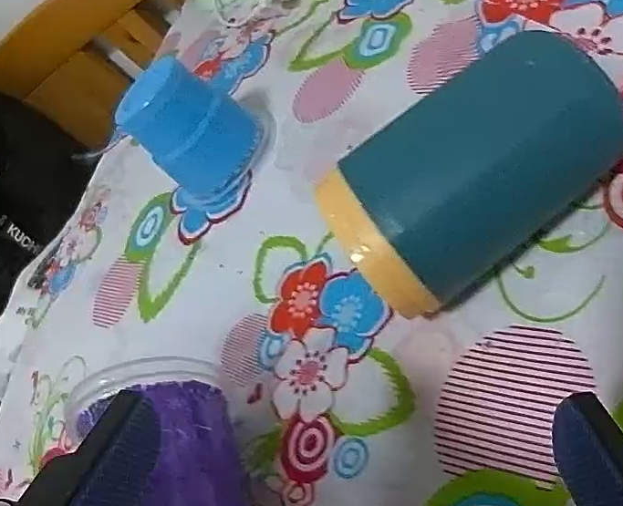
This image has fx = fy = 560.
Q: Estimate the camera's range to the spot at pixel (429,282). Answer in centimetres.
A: 18.2 centimetres
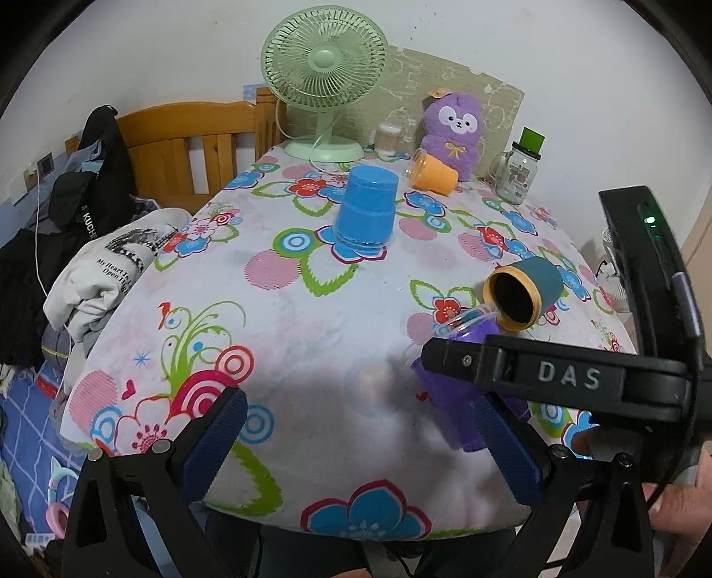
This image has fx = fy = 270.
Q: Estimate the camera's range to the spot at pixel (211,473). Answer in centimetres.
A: 7.1 centimetres
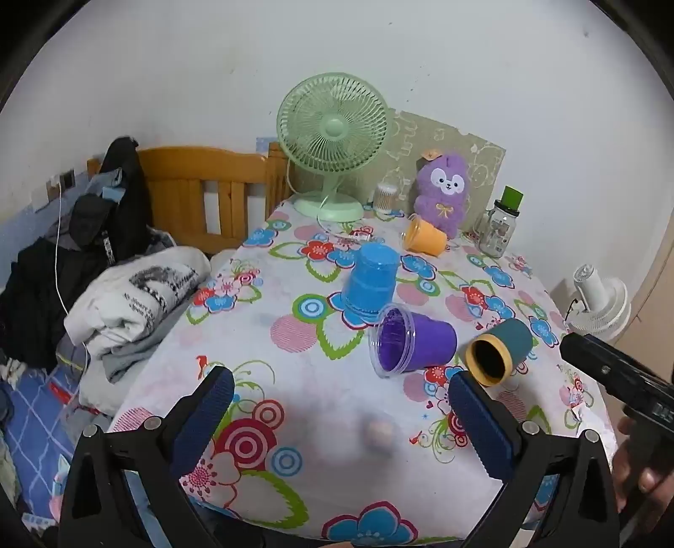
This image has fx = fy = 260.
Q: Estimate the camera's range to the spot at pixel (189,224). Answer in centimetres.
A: 77.0 centimetres
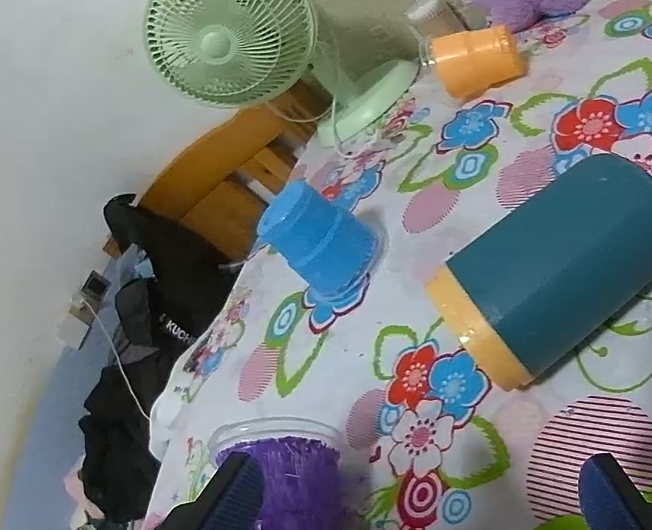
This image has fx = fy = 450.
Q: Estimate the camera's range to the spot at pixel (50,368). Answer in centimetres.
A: 120.4 centimetres
